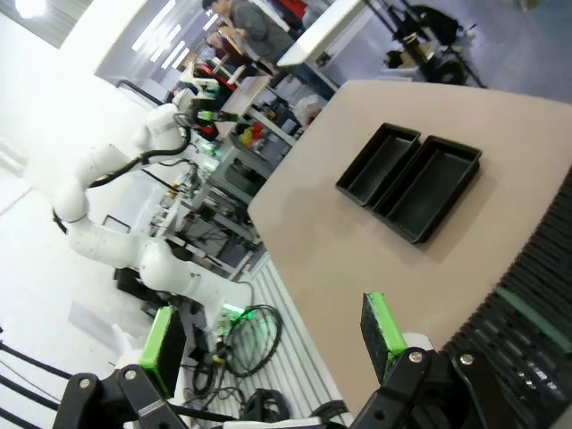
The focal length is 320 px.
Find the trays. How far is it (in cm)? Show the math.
Location: (377, 164)
Opposite edges: (351, 199), (406, 128)
Apparent size = √((406 − 351)² + (199 − 128)²) = 90 px
Real size ≈ 19.4 cm
Depth = focal length × real size / apparent size = 320 × 19.4 / 90 = 69.0 cm
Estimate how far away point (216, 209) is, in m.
2.836
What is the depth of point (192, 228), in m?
3.106
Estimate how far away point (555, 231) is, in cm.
29.9
